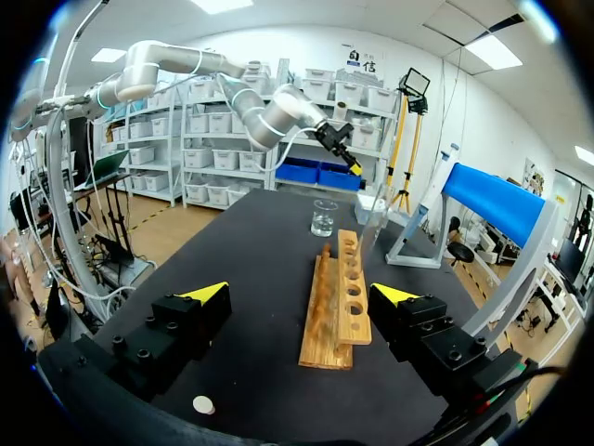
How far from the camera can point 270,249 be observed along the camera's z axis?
1.441 ft

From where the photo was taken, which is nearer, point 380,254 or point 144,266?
point 380,254

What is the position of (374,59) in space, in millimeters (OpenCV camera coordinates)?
(916, -1965, 1719)

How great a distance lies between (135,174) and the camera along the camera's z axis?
231.8cm

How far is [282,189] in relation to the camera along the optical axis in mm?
2266

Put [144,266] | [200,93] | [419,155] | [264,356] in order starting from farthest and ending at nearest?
[419,155], [200,93], [144,266], [264,356]

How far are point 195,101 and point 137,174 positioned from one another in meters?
1.703

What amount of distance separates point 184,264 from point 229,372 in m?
0.244

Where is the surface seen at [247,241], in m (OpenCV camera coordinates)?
(-0.129, 0.056, 0.459)

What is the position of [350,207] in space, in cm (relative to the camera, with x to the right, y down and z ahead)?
(19.4, -4.0, 75.4)

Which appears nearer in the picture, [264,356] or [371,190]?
[264,356]

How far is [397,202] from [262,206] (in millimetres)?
2121

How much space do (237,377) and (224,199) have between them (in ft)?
7.085

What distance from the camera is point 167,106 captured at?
69.64 inches

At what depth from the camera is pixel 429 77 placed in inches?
64.94

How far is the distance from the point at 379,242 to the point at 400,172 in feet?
6.732

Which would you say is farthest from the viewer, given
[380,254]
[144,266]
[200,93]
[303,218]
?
[200,93]

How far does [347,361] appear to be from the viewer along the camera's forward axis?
0.193 metres

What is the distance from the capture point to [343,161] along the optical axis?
233.1 cm

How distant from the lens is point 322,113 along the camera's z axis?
564 mm

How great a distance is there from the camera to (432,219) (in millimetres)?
2367

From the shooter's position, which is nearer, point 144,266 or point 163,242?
point 144,266

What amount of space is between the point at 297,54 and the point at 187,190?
87.70 inches
